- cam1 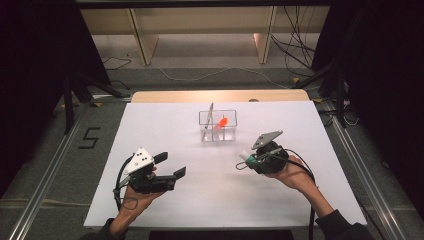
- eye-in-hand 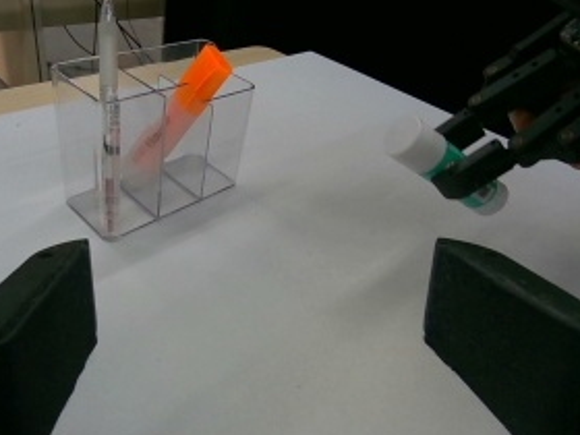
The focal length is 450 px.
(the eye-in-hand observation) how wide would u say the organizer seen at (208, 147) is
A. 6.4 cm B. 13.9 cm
B
